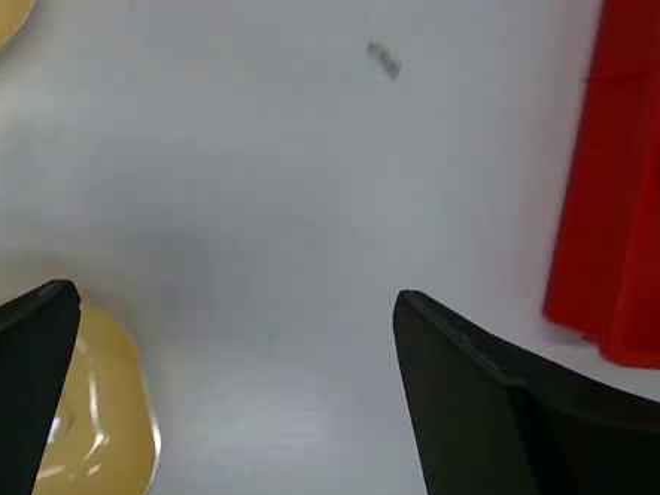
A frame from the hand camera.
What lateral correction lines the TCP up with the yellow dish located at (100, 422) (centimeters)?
left: 8.8 centimeters
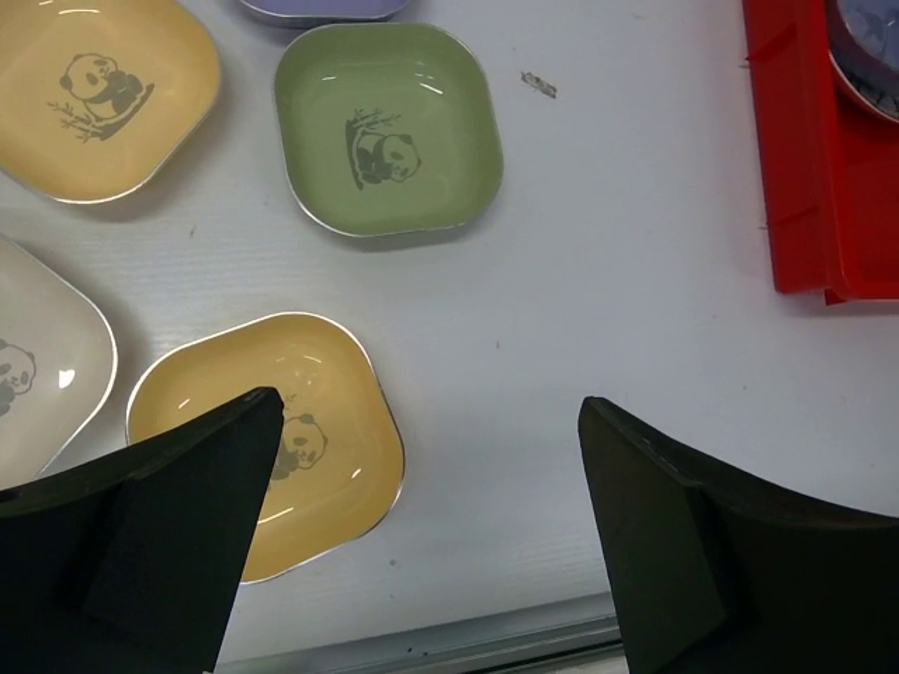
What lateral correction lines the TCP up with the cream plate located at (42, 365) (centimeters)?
left: 23.6 centimeters
